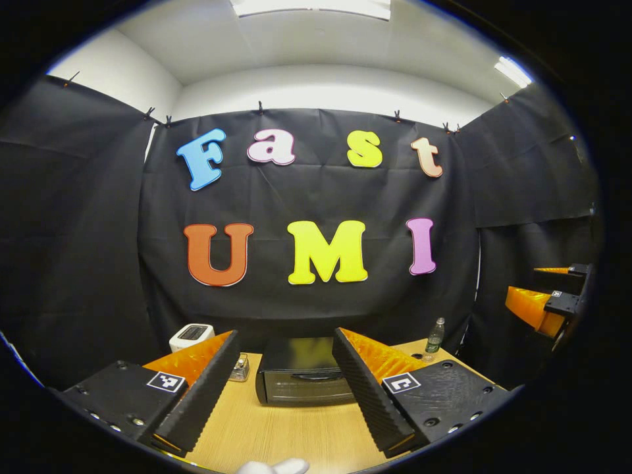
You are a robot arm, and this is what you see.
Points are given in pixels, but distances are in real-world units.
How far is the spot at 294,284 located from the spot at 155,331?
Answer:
It's about 72.7 centimetres.
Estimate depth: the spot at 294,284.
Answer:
That's 79.7 centimetres.
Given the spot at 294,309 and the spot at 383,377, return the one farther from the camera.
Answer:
Probably the spot at 294,309.
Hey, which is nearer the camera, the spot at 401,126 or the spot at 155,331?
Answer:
It's the spot at 155,331.
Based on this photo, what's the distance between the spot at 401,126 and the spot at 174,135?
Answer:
I get 123.7 centimetres.
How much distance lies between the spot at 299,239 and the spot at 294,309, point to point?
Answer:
About 31.5 centimetres apart.
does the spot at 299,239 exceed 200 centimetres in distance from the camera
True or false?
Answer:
False
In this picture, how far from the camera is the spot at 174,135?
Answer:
It's 79.0 centimetres away.
